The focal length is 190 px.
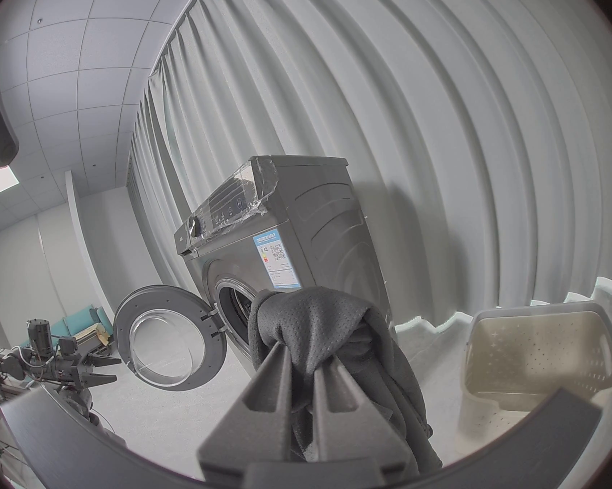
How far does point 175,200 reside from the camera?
138.6 cm

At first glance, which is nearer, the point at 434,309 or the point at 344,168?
the point at 344,168

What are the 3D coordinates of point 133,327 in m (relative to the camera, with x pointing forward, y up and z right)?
(0.492, -0.311, -0.628)

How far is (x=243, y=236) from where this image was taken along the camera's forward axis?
0.359m

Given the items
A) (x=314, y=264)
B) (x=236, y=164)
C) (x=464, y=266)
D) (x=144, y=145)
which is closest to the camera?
(x=314, y=264)

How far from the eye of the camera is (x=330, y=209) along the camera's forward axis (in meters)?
0.433

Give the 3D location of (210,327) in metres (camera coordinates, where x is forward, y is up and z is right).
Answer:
(0.609, -0.308, -0.349)

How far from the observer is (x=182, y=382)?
536 mm

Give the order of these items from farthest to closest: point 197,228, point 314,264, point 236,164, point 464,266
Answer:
1. point 236,164
2. point 464,266
3. point 197,228
4. point 314,264

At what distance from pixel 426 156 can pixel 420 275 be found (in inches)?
19.12

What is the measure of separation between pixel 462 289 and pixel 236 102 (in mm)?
1504

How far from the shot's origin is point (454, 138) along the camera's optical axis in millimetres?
490

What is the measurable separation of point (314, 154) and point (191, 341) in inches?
36.66

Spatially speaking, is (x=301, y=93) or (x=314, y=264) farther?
(x=301, y=93)

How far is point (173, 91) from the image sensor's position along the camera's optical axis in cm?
114.1

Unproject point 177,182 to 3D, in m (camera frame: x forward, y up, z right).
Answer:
(1.401, 0.552, -1.138)

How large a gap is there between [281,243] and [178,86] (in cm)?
187.2

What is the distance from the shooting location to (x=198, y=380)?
584 millimetres

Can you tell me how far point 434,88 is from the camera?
0.448 metres

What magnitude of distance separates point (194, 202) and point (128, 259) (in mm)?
3498

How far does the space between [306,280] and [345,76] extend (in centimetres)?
81.6

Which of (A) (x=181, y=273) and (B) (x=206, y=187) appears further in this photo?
(A) (x=181, y=273)

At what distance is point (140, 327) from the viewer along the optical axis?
1.657 feet
